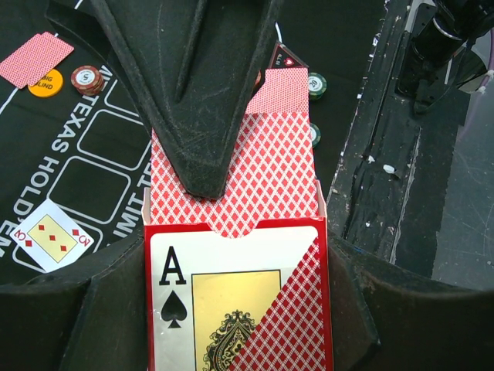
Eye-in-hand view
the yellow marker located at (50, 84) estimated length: 4.7 centimetres
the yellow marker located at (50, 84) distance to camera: 43.9 centimetres
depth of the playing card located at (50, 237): 37.7 centimetres
